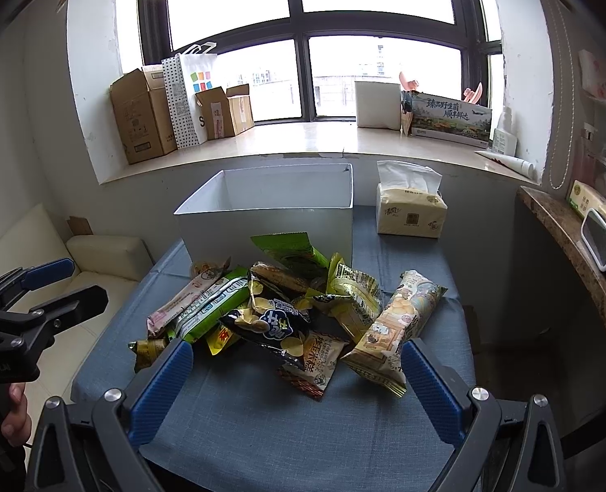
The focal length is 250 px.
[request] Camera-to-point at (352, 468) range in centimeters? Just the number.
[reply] 17.0
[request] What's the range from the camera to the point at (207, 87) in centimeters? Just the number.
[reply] 86.3
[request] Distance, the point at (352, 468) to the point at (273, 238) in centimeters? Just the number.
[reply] 26.9
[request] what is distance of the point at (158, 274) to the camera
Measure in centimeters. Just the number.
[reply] 44.0
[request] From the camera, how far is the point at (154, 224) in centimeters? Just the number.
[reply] 79.4
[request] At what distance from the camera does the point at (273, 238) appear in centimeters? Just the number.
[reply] 29.1
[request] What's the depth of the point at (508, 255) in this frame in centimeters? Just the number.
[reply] 56.0
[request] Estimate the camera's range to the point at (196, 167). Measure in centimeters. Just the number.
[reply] 63.2
